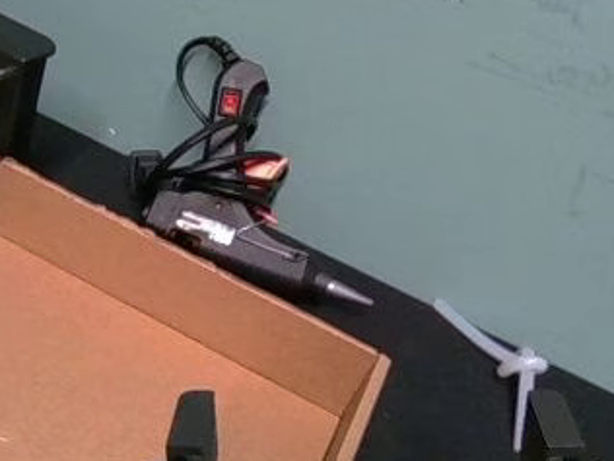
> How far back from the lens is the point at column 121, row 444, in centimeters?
29.2 cm
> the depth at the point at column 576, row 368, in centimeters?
42.2 cm
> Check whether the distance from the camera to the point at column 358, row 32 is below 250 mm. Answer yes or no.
No
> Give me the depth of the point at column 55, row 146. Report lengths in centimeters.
45.1 cm
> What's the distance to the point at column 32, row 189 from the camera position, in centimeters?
35.0 cm
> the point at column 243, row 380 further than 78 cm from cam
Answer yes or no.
No
